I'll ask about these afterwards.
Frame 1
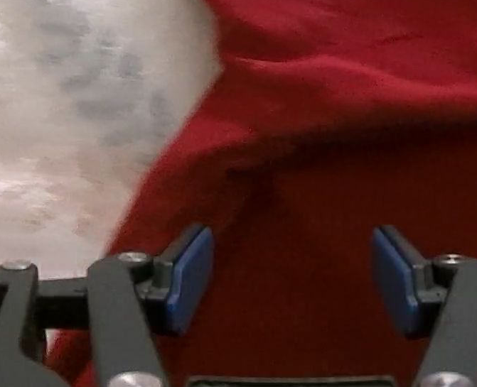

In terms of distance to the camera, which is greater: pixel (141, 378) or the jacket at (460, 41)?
Of the pair pixel (141, 378) and the jacket at (460, 41), the one farther out is the jacket at (460, 41).
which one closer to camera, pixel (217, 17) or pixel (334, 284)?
In the depth comparison of pixel (217, 17) and pixel (334, 284), the closer one is pixel (334, 284).
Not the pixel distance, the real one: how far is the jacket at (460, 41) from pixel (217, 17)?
distance from the jacket at (460, 41) to pixel (217, 17) is roughly 9.3 cm
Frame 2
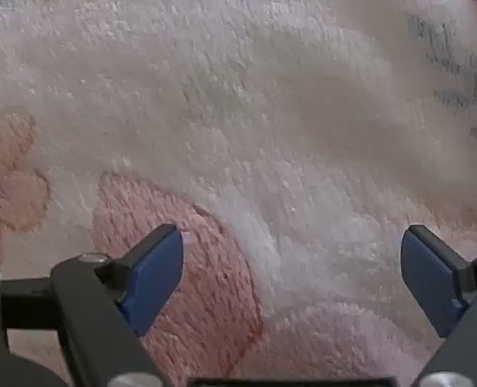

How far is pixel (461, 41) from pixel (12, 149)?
Pixel (461, 41) and pixel (12, 149) are 19.5 cm apart.
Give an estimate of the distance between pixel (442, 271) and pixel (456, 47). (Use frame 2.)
The distance from pixel (442, 271) to pixel (456, 47) is 14.4 cm.
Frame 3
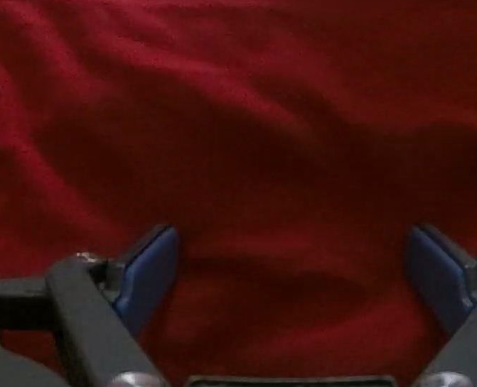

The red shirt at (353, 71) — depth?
The distance from the camera to the red shirt at (353, 71) is 17.8 cm.
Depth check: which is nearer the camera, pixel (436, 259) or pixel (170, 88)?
Of the two, pixel (436, 259) and pixel (170, 88), the one nearest the camera is pixel (436, 259).
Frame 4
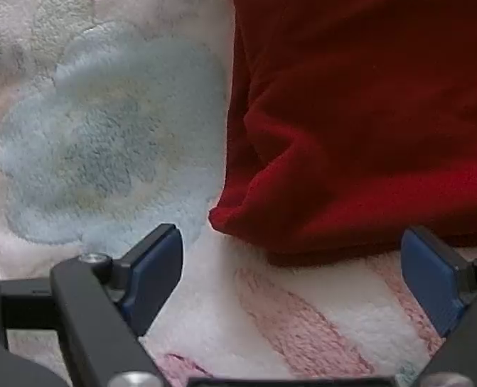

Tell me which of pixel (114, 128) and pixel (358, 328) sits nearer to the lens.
Between pixel (114, 128) and pixel (358, 328), the one that comes first in depth is pixel (358, 328).
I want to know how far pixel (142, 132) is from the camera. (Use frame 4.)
Pixel (142, 132) appears at a camera distance of 36.4 cm.
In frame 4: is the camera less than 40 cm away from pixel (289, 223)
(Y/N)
Y
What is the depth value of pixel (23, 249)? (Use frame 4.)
The distance between the lens and pixel (23, 249) is 32.5 cm.
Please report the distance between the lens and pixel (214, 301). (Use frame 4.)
Along the camera's viewing axis, pixel (214, 301) is 29.1 cm out.
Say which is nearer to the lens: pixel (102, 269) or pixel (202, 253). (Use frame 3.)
Comparing how far pixel (102, 269) and pixel (202, 253) are from the camera, the nearer is pixel (102, 269).
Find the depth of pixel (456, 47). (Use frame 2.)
Pixel (456, 47) lies at roughly 21.4 cm from the camera.
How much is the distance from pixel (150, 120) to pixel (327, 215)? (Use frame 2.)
The vector from pixel (150, 120) to pixel (327, 215) has a length of 7.4 cm.
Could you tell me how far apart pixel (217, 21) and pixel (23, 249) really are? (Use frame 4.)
Taking depth into account, pixel (217, 21) and pixel (23, 249) are 23.0 cm apart.
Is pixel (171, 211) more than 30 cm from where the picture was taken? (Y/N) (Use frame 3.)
N
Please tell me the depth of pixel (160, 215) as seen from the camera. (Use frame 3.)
Measured from the camera, pixel (160, 215) is 16.8 cm away.
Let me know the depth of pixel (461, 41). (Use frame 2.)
Pixel (461, 41) appears at a camera distance of 21.5 cm.
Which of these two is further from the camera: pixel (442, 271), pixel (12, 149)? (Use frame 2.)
As for pixel (442, 271) and pixel (12, 149), the farther away is pixel (12, 149).
